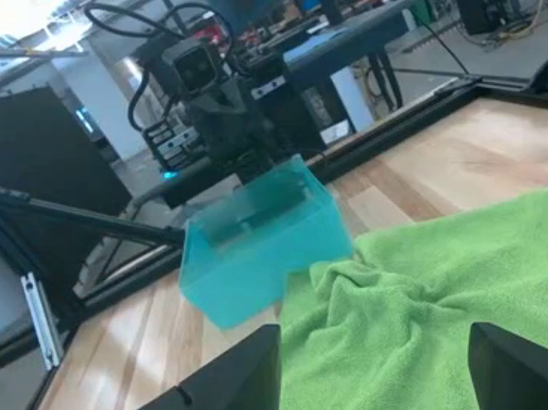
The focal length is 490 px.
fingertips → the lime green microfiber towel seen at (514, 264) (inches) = 11
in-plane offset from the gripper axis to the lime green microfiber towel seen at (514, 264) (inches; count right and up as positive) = 5, -3
